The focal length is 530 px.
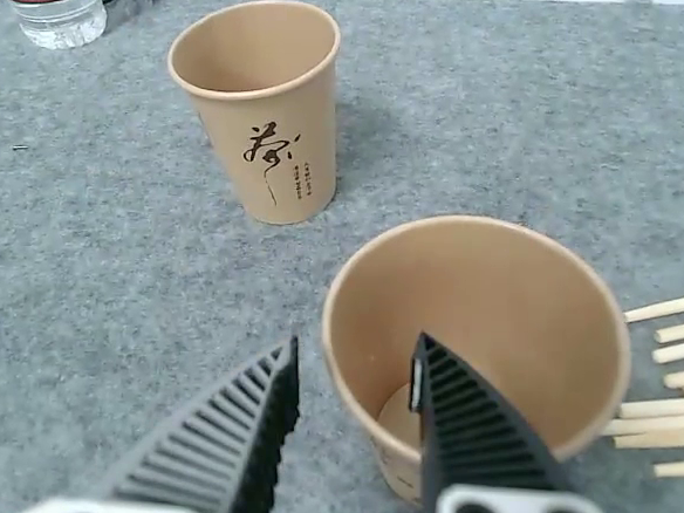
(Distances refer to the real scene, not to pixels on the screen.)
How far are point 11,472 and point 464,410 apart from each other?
0.562 feet

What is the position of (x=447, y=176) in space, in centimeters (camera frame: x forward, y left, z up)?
(27.0, -5.4, 4.1)

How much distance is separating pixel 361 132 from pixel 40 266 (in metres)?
0.171

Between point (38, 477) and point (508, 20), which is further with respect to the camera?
point (508, 20)

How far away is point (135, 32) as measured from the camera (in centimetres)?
36.0

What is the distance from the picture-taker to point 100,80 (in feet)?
1.082

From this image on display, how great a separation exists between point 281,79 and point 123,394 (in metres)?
0.152

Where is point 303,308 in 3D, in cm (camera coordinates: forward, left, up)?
(22.5, 1.6, -2.2)

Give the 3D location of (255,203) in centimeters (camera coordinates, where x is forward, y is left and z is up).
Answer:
(24.0, 3.9, 2.4)

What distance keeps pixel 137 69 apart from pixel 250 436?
30.6 cm

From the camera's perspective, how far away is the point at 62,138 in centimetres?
29.6

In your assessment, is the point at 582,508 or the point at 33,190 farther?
the point at 33,190

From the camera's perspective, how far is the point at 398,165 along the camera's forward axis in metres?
0.274

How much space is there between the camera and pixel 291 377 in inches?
4.70

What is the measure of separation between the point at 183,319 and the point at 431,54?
0.724ft

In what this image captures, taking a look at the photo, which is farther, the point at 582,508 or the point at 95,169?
the point at 95,169

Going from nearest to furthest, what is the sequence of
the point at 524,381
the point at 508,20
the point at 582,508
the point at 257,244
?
the point at 582,508 < the point at 524,381 < the point at 257,244 < the point at 508,20

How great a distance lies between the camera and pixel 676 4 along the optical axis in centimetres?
35.3

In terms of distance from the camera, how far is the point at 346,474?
0.189m

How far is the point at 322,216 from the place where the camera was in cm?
25.3

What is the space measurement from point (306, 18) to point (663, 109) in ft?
0.663

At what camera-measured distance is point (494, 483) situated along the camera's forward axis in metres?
0.084

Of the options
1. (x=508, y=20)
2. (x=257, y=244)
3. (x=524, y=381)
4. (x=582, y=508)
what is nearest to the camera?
(x=582, y=508)
